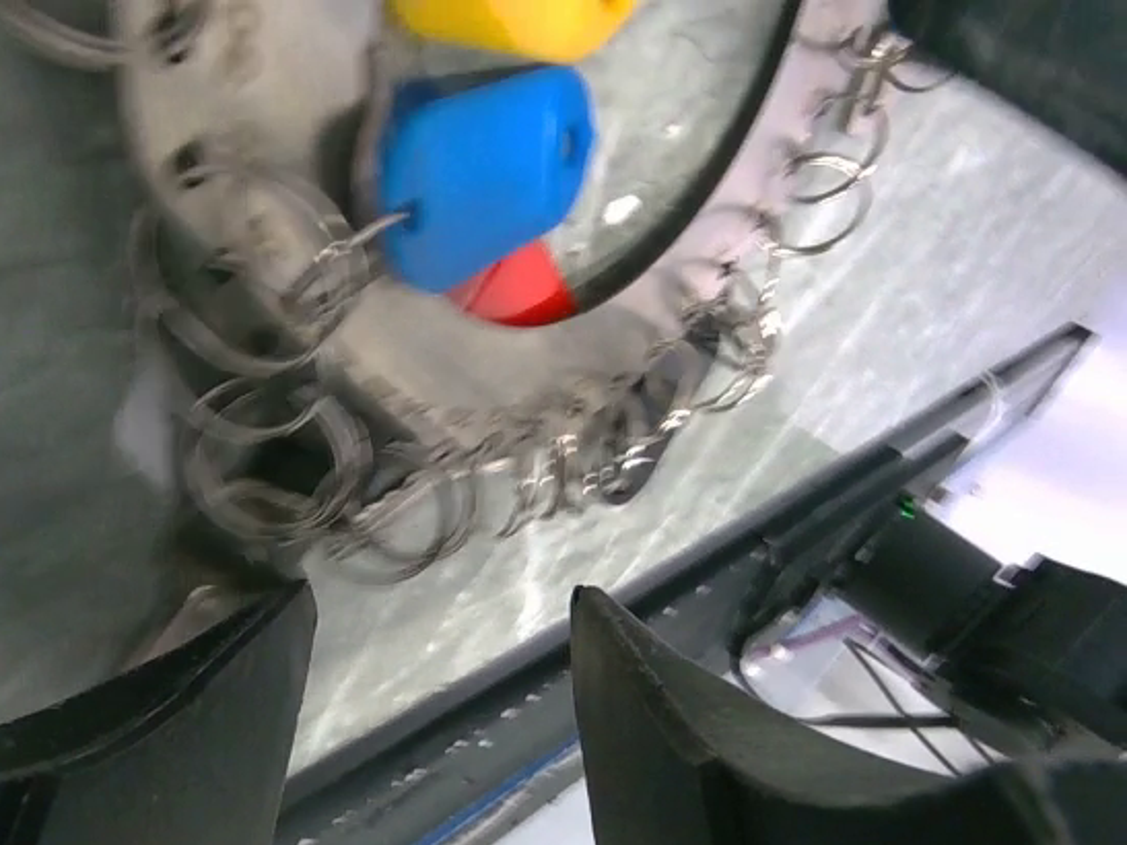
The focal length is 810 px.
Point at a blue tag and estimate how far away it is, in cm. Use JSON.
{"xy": [483, 165], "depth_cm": 10.0}
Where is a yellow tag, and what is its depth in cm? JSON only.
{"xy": [534, 29], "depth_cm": 9.2}
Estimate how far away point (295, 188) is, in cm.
9.4
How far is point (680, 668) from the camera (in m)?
0.10
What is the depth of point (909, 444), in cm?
40.1
